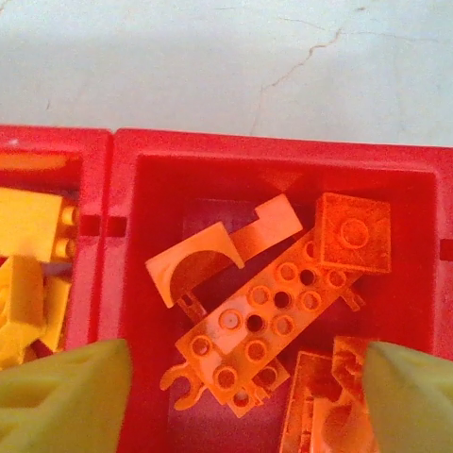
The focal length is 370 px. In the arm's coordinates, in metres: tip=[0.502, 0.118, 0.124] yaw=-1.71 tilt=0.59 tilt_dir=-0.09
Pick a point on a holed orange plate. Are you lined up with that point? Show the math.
Holed orange plate: pixel (264, 316)
Spot straight below the gripper: (252, 325)
Error right in the picture ≈ 0.006 m
Error up in the picture ≈ 0.003 m
Picture right, in the arm's axes = (cos(yaw), sin(yaw)) = (cos(-1.71), sin(-1.71)) = (-0.139, -0.990)
Picture up, in the arm's axes = (-sin(yaw), cos(yaw)) = (0.990, -0.139)
Move = error right * picture right + error up * picture up = 0.006 * (-0.139, -0.990) + 0.003 * (0.990, -0.139) = (0.002, -0.006) m
New position = tip + move = (0.502, 0.118) + (0.002, -0.006) = (0.504, 0.112) m
Distance to move = sqrt(0.002^2 + (-0.006)^2) = 0.006 m
Lined up (within 0.02 m)? 0.006 < 0.02, so yes
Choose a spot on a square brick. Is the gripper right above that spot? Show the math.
Square brick: pixel (352, 234)
Spot straight below the gripper: (252, 325)
Error right in the picture ≈ 0.041 m
Error up in the picture ≈ 0.037 m
Picture right, in the arm's axes = (cos(yaw), sin(yaw)) = (cos(-1.71), sin(-1.71)) = (-0.139, -0.990)
Picture up, in the arm's axes = (-sin(yaw), cos(yaw)) = (0.990, -0.139)
Move = error right * picture right + error up * picture up = 0.041 * (-0.139, -0.990) + 0.037 * (0.990, -0.139) = (0.031, -0.046) m
New position = tip + move = (0.502, 0.118) + (0.031, -0.046) = (0.533, 0.072) m
Distance to move = sqrt(0.031^2 + (-0.046)^2) = 0.055 m
Lined up (within 0.02 m)? 0.055 >= 0.02, so no
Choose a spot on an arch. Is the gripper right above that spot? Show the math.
Arch: pixel (193, 264)
Spot straight below the gripper: (252, 325)
Error right in the picture ≈ -0.023 m
Error up in the picture ≈ 0.024 m
Picture right, in the arm's axes = (cos(yaw), sin(yaw)) = (cos(-1.71), sin(-1.71)) = (-0.139, -0.990)
Picture up, in the arm's axes = (-sin(yaw), cos(yaw)) = (0.990, -0.139)
Move = error right * picture right + error up * picture up = -0.023 * (-0.139, -0.990) + 0.024 * (0.990, -0.139) = (0.027, 0.019) m
New position = tip + move = (0.502, 0.118) + (0.027, 0.019) = (0.529, 0.137) m
Distance to move = sqrt(0.027^2 + 0.019^2) = 0.033 m
Lined up (within 0.02 m)? 0.033 >= 0.02, so no
